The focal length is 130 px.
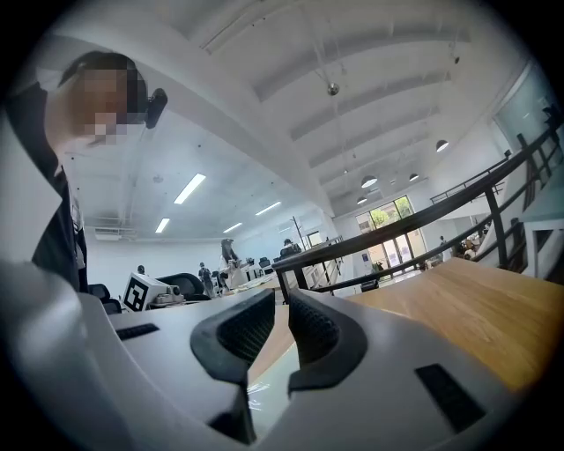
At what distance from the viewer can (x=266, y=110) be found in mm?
2255

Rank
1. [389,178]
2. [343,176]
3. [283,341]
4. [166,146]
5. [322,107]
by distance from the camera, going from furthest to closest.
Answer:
[389,178] > [343,176] > [322,107] > [166,146] > [283,341]

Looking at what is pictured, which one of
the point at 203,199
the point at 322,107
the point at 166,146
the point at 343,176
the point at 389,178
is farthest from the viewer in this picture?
the point at 389,178

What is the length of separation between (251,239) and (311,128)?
554.1 centimetres

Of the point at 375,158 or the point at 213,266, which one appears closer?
the point at 375,158

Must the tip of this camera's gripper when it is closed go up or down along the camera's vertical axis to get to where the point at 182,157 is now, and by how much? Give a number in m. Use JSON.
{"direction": "up", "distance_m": 1.631}

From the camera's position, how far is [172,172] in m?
2.783

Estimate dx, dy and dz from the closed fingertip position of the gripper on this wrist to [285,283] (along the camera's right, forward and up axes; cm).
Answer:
(4.4, 79.1, -36.3)

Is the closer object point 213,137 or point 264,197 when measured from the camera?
point 213,137

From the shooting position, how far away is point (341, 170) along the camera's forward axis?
206.69 inches

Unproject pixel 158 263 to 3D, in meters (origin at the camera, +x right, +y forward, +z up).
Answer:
(-5.124, 4.351, -1.663)

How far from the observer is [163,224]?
3418 millimetres

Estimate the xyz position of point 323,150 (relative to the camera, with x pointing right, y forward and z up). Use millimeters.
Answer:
(1456, 3979, 2464)

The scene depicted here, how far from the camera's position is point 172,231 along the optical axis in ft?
17.281

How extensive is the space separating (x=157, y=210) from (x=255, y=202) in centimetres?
410.8

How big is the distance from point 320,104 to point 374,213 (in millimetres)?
6091

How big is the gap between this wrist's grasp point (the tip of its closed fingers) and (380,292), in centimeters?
65.3

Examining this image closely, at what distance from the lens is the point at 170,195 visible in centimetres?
355.2

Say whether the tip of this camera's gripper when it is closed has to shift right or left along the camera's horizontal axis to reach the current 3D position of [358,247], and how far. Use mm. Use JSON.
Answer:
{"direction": "right", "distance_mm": 438}

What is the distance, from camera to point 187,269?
5.279 m

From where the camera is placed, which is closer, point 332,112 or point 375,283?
point 332,112

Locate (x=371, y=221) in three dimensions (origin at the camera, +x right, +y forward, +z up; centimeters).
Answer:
(483.2, 625.2, 15.2)

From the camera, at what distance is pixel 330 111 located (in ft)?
8.544

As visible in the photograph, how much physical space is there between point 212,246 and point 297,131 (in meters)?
6.663

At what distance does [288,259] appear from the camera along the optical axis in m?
0.884

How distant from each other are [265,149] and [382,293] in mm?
1609

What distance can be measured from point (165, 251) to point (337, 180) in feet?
27.560
